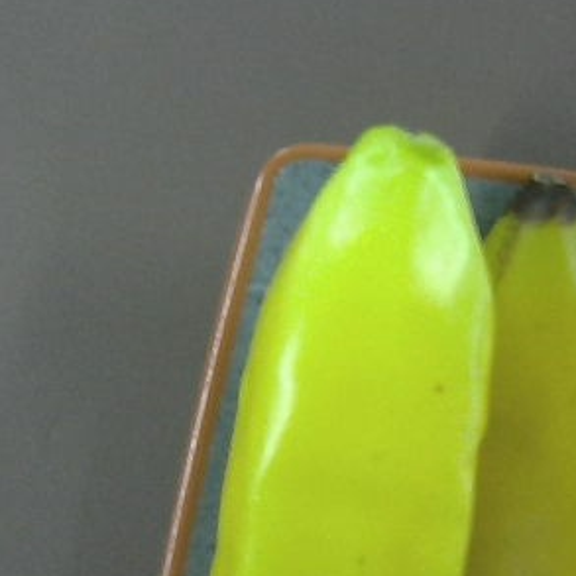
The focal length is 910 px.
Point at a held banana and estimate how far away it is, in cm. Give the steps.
Position in the image: (343, 405)
Endpoints: (241, 395), (482, 429)
Size in the image = √((482 - 241)² + (429 - 395)²) = 243 px
Actual size ≈ 3.3 cm
Distance = focal length · actual size / size in the image = 910 · 3.3 / 243 = 12.4 cm
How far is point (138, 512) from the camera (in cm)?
23.9
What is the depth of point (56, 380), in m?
0.24
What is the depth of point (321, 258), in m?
0.12
